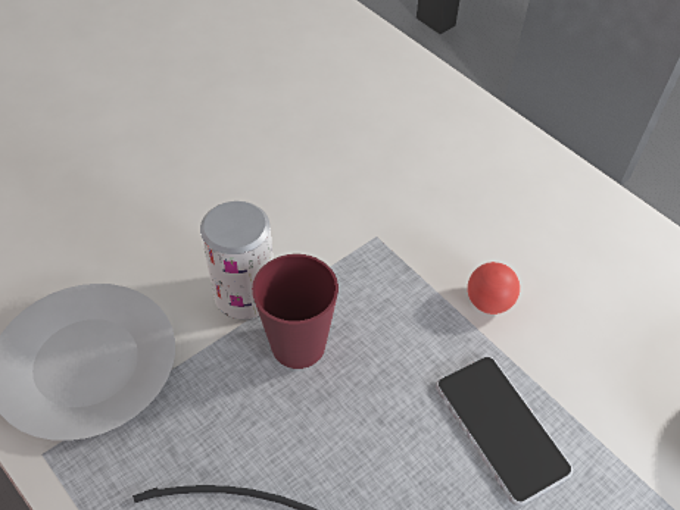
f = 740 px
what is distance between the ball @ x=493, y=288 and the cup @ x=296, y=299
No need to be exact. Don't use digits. Two hundred four millimetres
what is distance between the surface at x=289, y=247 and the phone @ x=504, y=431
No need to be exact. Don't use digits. Three hundred eighteen millimetres
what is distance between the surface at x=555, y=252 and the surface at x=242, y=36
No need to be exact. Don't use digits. Five hundred fifty-two millimetres
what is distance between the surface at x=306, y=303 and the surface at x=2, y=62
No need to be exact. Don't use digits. Five hundred eighty-nine millimetres
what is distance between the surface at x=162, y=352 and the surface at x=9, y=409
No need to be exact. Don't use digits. One hundred forty-six millimetres
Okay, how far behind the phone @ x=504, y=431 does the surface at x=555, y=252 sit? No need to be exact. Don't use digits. One hundred forty-eight millimetres
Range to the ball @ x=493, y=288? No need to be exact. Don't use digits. Seven hundred sixty-six millimetres
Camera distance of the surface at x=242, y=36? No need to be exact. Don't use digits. One thousand ninety-three millimetres
